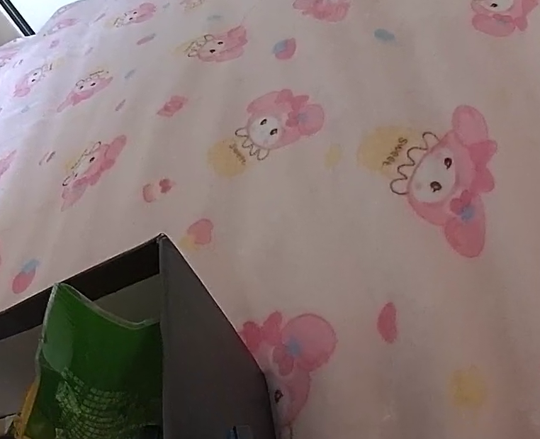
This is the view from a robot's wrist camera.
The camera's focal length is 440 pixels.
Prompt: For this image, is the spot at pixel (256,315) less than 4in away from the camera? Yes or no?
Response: No

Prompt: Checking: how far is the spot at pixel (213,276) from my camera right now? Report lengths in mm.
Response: 255mm

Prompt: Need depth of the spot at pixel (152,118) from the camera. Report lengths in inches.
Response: 15.8in

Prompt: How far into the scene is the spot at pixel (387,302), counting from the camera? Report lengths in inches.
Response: 7.9in

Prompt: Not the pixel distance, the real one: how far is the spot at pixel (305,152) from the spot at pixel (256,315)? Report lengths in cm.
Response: 12.0cm

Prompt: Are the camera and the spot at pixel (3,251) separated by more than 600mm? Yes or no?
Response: No

